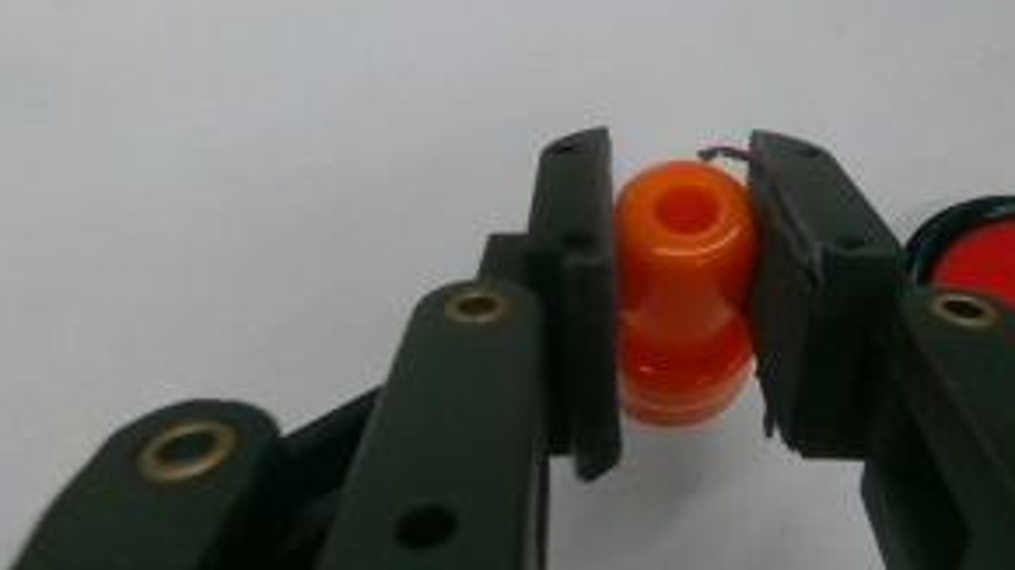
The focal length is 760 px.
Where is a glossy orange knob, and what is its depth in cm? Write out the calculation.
Location: (684, 225)
Endpoints: (686, 162), (686, 424)
Apparent size = 424 - 162 = 262 px
Physical size ≈ 3.9 cm
Distance = focal length * physical size / apparent size = 760 * 3.9 / 262 = 11.3 cm
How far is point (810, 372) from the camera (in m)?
0.086
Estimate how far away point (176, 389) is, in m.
0.128
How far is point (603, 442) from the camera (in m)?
0.087
